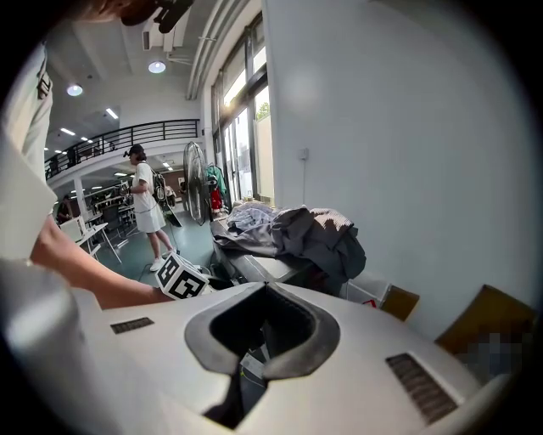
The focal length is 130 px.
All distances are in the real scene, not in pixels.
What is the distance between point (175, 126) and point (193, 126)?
2.152ft

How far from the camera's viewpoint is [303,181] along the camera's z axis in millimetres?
1006

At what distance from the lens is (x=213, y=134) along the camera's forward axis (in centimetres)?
354.1

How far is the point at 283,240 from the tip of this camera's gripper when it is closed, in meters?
0.275

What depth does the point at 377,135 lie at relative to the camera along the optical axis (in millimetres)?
499

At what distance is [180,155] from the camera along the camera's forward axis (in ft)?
13.350

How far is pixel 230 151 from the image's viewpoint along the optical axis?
2789 millimetres

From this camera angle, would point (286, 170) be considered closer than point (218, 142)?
Yes

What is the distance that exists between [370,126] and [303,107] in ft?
1.762

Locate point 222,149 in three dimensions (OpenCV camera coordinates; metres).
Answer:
(-1.287, -1.863, 3.121)

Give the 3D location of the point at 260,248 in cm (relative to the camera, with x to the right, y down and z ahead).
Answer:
(-2.9, 9.8, 39.8)

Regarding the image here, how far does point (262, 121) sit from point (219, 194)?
230.8cm

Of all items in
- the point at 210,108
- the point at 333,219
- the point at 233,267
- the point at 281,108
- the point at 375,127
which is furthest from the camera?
the point at 210,108

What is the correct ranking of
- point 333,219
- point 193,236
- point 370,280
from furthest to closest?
point 193,236, point 370,280, point 333,219

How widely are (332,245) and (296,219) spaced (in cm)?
12.8

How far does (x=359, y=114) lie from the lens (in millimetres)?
527

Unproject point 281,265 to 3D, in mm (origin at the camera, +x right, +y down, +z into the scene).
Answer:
(30, 127, 327)

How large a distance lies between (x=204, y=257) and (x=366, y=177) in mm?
2162

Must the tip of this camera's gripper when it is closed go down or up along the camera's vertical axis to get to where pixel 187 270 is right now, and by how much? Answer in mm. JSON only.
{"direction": "down", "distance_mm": 43}

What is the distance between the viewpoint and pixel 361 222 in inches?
27.70

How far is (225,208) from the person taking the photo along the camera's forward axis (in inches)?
144.39

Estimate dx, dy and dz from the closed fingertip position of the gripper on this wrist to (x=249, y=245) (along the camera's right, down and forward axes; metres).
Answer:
(-0.061, 0.038, 0.298)

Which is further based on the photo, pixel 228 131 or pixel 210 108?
pixel 210 108

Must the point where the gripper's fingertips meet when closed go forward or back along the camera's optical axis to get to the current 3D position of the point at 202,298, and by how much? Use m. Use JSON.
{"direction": "back", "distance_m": 0.033}

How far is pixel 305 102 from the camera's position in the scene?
76.4cm

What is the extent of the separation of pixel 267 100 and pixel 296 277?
88.15 inches

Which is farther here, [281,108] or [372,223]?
[281,108]
